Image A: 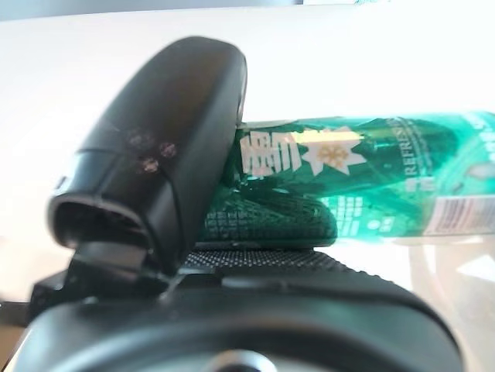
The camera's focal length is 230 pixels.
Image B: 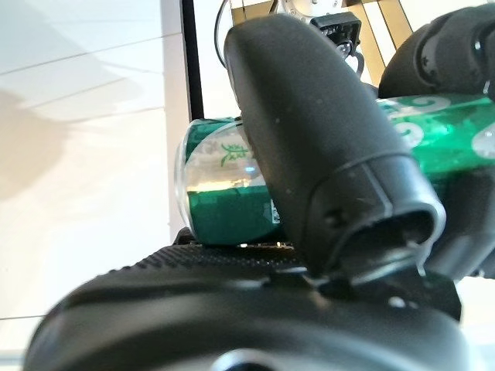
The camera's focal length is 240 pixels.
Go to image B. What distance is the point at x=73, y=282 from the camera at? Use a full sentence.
Relative to the camera, the point at x=73, y=282 sits at a depth of 310mm.
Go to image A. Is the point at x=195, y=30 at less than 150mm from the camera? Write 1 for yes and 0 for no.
0
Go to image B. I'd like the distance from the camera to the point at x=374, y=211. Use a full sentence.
The camera is separated from the point at x=374, y=211 by 47mm.
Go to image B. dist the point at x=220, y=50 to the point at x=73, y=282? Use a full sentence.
In the real scene, the point at x=220, y=50 and the point at x=73, y=282 are separated by 396mm, point to point.
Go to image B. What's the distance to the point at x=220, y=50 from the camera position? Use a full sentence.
The depth of the point at x=220, y=50 is 377mm.
